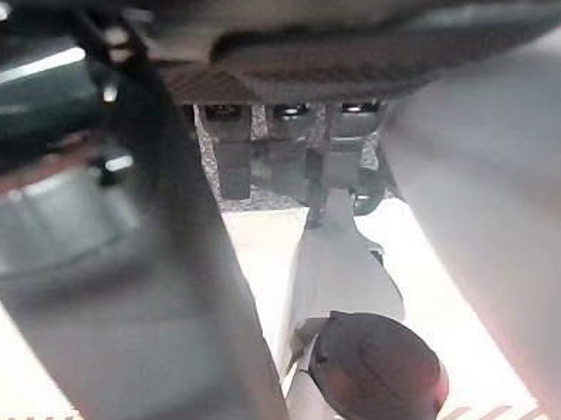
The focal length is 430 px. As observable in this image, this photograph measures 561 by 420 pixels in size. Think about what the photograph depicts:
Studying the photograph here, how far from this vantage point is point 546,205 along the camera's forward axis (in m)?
0.117

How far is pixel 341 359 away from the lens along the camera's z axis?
0.302 meters

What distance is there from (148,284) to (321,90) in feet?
0.140

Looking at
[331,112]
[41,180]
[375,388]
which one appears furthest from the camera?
[375,388]

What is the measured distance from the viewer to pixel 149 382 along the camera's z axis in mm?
74

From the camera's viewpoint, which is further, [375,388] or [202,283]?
[375,388]

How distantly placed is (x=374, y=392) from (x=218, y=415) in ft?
0.749

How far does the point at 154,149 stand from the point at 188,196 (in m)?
0.011

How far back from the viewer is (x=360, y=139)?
0.395 ft

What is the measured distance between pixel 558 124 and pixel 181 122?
10.3 cm

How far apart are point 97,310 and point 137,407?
1.01 inches

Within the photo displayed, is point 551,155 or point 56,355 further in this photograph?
point 551,155

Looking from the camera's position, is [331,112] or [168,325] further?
[331,112]

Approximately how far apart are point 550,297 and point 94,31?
0.389ft

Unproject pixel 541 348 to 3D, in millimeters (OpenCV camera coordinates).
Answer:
(67, 36, 117)

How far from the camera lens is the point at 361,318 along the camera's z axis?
1.089 feet

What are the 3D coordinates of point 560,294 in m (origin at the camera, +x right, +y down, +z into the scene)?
(0.069, 0.021, 0.112)

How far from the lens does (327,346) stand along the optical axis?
308mm

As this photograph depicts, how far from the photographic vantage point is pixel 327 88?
2.89 inches

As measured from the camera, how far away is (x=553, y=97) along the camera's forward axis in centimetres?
12.5

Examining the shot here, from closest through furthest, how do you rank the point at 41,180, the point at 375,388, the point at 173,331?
1. the point at 41,180
2. the point at 173,331
3. the point at 375,388

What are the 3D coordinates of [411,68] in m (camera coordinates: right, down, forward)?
(0.020, -0.022, 0.070)

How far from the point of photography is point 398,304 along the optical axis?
448mm
